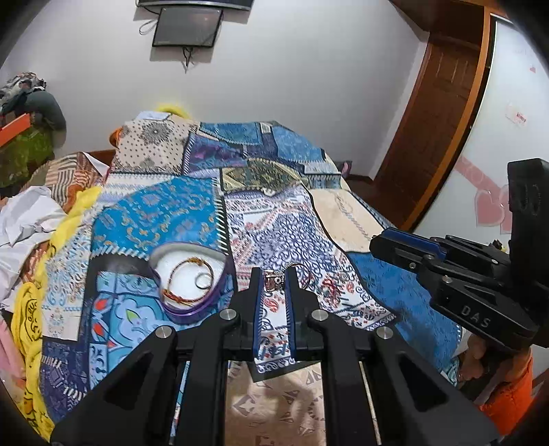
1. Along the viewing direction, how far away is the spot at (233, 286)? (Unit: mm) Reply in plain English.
The picture puts the spot at (233, 286) at a depth of 249 millimetres.
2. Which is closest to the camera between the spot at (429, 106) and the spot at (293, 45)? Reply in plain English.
For the spot at (429, 106) versus the spot at (293, 45), closer to the camera is the spot at (293, 45).
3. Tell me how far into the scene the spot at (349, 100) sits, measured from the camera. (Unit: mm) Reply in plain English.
Seen from the camera, the spot at (349, 100) lies at a depth of 1545 millimetres.
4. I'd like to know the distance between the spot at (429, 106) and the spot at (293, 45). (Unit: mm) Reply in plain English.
Straight-line distance, the spot at (429, 106) to the spot at (293, 45): 1368 millimetres.
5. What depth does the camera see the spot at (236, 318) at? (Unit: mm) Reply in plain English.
The estimated depth of the spot at (236, 318) from the camera is 75 millimetres.
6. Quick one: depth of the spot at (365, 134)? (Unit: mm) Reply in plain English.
The depth of the spot at (365, 134) is 1850 millimetres.
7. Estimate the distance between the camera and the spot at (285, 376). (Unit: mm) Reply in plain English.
From the viewpoint of this photo, the spot at (285, 376) is 143 millimetres away.
